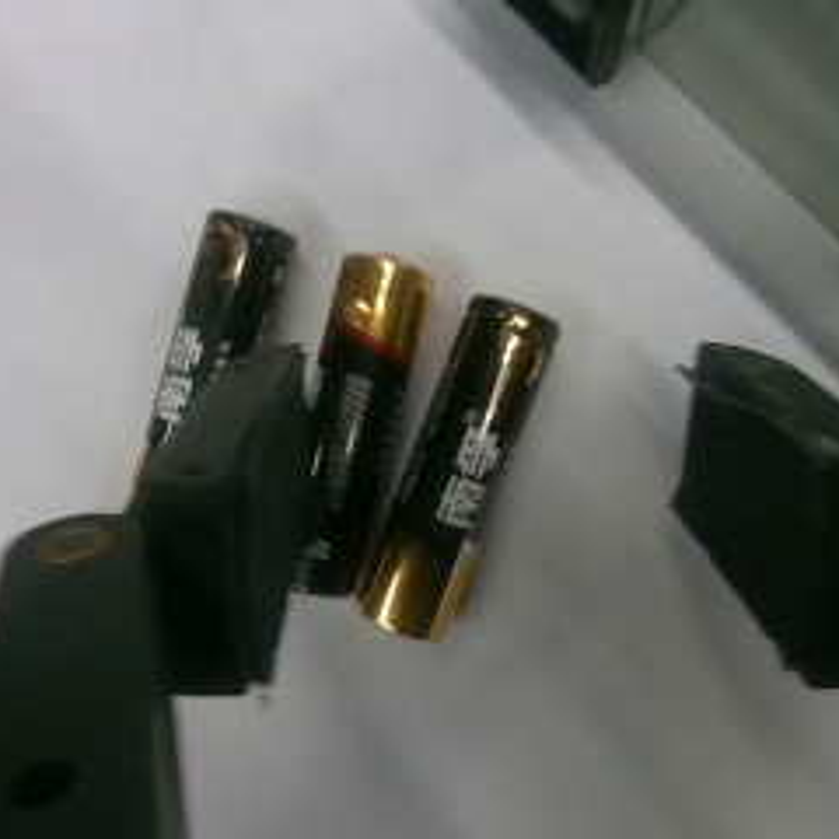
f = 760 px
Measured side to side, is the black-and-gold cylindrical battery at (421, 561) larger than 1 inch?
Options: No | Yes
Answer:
No
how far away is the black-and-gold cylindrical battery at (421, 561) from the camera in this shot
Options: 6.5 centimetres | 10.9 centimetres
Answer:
10.9 centimetres
